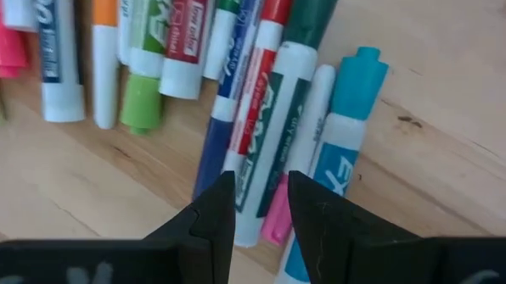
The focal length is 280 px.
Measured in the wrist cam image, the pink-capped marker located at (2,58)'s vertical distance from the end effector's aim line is 4.2 centimetres up.
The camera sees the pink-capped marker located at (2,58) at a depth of 14.1 centimetres.
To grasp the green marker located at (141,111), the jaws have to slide left.
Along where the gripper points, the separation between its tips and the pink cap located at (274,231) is 0.8 centimetres.
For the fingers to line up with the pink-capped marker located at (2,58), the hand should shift 13.0 centimetres left.
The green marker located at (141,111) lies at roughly 13.1 centimetres from the camera.
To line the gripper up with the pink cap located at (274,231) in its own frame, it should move 0.8 centimetres right and 3.3 centimetres down.
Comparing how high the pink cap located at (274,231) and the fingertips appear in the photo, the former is lower.
